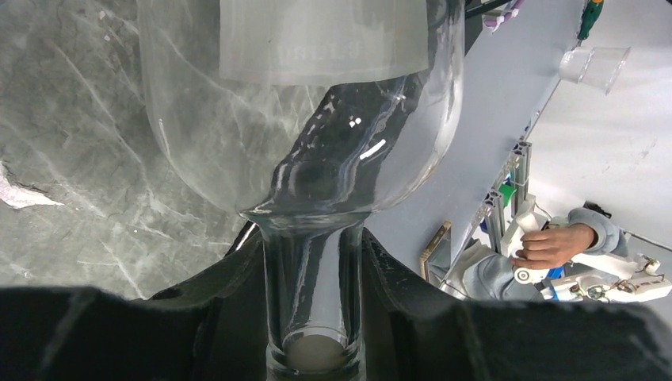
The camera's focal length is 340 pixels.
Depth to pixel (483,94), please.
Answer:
442 mm.
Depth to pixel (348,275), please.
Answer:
113 mm.
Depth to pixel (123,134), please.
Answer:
152 mm.
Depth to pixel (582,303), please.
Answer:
33 mm.
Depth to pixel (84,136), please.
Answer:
142 mm.
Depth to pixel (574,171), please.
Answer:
1727 mm.
